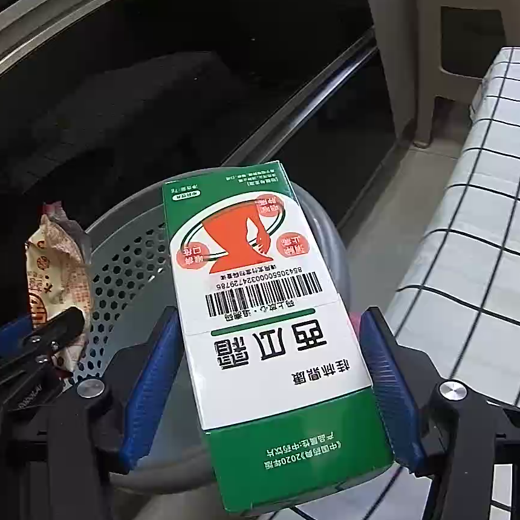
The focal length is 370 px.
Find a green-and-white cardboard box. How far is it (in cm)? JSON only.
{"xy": [280, 379], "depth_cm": 9.7}
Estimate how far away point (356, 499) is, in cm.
13.8
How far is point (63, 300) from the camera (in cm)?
20.3
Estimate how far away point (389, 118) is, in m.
0.794
